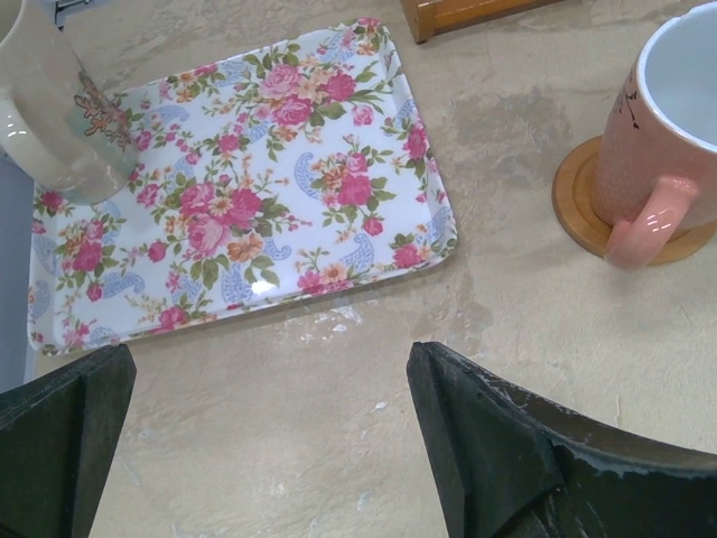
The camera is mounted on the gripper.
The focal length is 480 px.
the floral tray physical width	297 mm.
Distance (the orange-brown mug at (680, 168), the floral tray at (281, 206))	221 mm.
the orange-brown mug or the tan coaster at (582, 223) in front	The orange-brown mug.
